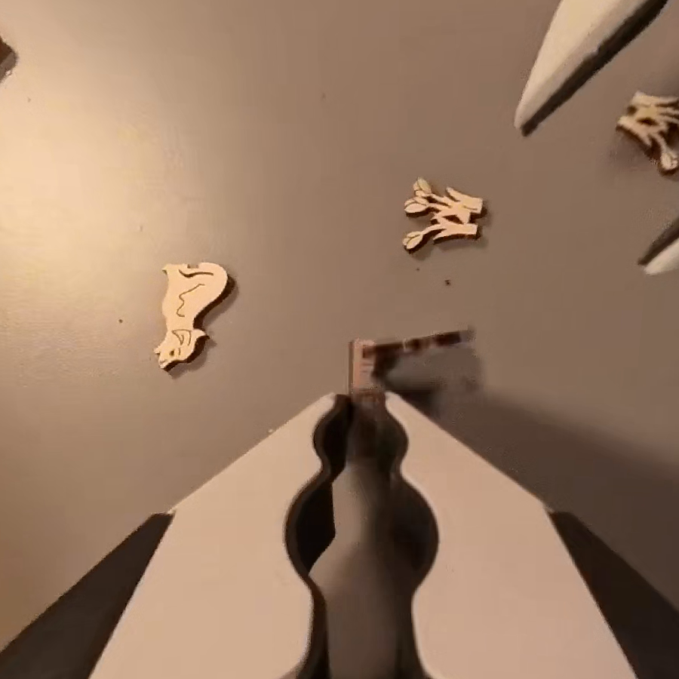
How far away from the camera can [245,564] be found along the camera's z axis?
0.082m

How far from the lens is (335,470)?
0.416 feet

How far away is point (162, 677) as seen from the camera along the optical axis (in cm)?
6.4

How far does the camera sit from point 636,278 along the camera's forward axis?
0.154 metres

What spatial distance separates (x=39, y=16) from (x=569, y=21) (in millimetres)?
175

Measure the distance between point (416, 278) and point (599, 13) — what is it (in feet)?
0.232

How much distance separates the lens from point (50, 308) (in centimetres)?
18.2

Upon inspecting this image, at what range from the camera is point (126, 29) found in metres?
0.211

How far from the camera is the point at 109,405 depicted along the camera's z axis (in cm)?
16.8

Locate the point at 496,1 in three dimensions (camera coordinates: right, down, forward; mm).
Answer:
(44, -89, 190)

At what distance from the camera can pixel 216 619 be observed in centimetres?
7.3

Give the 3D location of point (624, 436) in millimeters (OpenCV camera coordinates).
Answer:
(68, 25, 140)

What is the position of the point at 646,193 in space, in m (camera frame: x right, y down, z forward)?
(0.078, -0.034, 0.162)

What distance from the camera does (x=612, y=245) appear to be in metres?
0.158

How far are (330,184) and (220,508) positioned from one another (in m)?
0.109
